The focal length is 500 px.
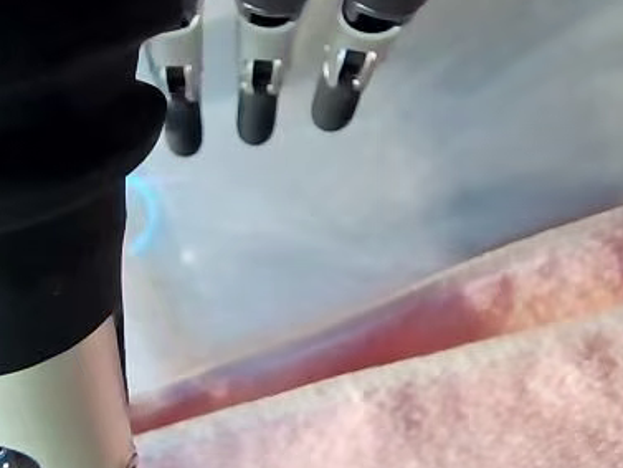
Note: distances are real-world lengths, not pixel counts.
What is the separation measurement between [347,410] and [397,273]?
64 mm

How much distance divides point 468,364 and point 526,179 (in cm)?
8.0

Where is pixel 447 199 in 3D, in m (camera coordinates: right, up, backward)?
(0.057, 0.015, -0.222)

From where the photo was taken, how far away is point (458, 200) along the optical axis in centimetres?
22.2

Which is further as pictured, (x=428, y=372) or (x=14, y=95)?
(x=428, y=372)

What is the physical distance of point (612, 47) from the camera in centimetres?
20.0

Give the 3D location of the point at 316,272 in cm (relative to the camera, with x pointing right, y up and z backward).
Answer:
(0.2, -1.8, -23.6)

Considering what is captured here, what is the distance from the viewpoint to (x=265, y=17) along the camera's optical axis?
126mm

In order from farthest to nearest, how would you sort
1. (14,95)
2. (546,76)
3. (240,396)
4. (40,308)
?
1. (240,396)
2. (546,76)
3. (40,308)
4. (14,95)

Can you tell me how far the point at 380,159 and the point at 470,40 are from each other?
5.7 cm

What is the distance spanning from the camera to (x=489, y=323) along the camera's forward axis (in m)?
0.230

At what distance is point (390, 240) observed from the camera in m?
0.229

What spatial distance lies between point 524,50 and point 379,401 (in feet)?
0.506

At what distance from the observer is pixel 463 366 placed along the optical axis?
0.221 m

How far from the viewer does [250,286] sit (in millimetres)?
241

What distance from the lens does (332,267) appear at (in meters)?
0.235

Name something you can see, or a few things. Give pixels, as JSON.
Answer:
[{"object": "towel", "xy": [523, 422]}]

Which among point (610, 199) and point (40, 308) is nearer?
point (40, 308)
